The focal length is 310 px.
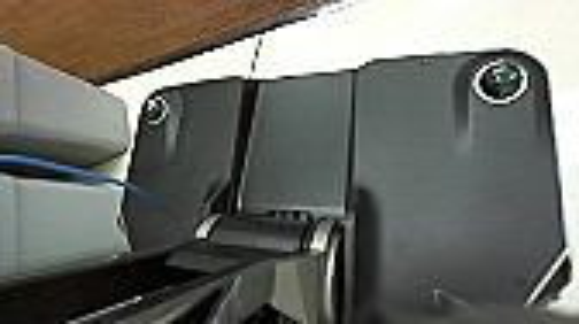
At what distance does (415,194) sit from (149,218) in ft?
1.40

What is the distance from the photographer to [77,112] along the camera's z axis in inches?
33.20

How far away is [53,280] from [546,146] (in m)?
0.48

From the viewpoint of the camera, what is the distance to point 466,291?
13.79 inches

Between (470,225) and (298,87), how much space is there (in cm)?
33.3

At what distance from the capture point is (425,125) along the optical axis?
41.0cm

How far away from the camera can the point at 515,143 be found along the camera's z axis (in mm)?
368

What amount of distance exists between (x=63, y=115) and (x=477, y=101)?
92.3cm

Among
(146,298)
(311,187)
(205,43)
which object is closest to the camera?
(146,298)

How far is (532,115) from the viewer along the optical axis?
366mm

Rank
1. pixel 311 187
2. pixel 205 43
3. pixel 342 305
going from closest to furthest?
pixel 342 305, pixel 311 187, pixel 205 43

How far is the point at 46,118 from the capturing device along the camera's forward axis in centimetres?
76.8

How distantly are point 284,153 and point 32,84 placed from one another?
68.4 centimetres

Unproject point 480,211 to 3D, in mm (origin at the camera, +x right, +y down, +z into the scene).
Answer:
(227, 59, 368)

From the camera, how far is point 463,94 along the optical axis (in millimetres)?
397

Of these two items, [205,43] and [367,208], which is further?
[205,43]

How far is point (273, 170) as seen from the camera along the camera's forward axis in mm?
506

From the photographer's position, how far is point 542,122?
36.1cm

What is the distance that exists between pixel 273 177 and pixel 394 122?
20.1 cm

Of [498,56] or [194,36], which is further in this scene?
[194,36]

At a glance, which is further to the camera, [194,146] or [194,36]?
[194,36]

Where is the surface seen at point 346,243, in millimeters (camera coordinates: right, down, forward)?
(65, 92, 354)

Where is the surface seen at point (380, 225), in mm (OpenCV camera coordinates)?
(115, 80, 390)
